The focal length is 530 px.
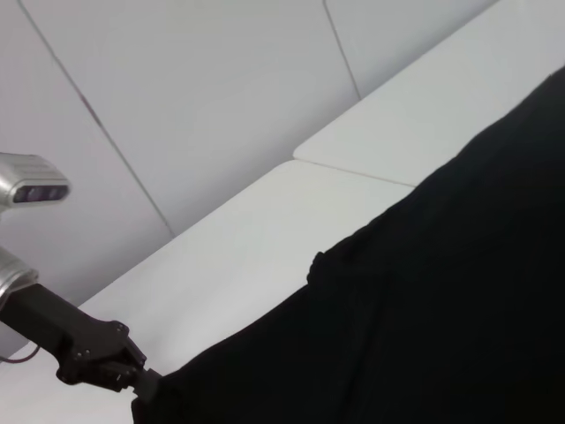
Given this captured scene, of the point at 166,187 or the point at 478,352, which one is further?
the point at 166,187

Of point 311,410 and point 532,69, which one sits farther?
point 532,69

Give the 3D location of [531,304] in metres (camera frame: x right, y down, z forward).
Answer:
(0.176, 0.066, 0.390)

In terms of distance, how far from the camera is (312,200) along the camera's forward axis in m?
0.674

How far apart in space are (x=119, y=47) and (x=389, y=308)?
51.0 centimetres

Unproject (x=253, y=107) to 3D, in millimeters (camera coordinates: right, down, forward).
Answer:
(-53, -165, 831)

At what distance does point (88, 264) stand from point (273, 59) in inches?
16.15

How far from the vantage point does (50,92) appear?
0.698 meters

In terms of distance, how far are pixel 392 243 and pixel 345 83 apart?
446 millimetres

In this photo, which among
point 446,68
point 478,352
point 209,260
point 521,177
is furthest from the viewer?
point 446,68

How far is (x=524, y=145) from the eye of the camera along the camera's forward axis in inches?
22.09

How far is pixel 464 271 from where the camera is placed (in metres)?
0.448

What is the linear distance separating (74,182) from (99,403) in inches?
13.05

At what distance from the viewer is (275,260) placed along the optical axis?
0.597 meters

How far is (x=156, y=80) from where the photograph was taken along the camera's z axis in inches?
29.69

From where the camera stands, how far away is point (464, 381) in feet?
1.195

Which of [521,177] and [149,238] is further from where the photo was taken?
[149,238]

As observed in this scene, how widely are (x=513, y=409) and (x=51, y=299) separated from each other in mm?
375

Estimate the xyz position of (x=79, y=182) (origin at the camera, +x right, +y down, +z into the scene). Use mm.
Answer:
(-287, -43, 745)

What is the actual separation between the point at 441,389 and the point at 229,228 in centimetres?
40.4

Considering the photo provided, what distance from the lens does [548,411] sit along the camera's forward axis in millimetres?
322

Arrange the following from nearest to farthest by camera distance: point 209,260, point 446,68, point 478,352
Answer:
point 478,352 < point 209,260 < point 446,68

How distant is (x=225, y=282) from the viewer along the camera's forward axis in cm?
60.6
